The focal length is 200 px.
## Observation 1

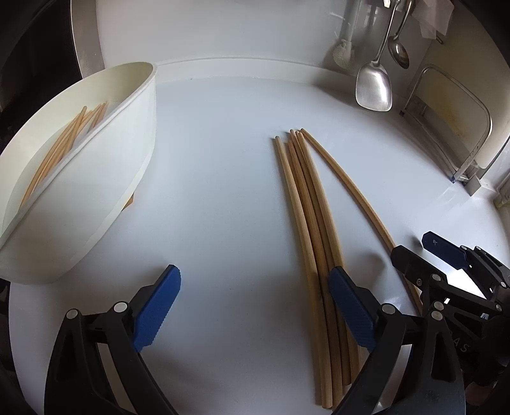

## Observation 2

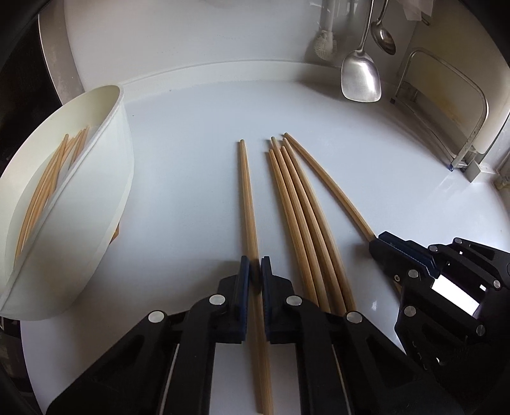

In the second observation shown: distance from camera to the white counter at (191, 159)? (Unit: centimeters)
18.2 centimeters
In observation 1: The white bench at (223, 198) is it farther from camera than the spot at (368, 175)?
Nope
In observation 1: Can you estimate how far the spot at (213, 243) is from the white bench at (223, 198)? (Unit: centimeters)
3.9 centimeters
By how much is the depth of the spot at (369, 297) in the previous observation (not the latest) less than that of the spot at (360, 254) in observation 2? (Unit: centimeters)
5.9 centimeters
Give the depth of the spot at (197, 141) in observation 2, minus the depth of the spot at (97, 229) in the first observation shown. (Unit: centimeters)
9.7 centimeters
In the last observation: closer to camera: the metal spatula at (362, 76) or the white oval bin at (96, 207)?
The white oval bin
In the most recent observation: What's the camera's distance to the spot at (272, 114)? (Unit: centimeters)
23.1 centimeters
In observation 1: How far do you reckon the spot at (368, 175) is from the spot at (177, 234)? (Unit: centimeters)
19.3 centimeters
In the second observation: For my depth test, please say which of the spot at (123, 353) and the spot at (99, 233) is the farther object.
The spot at (99, 233)
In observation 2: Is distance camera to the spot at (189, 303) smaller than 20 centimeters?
Yep
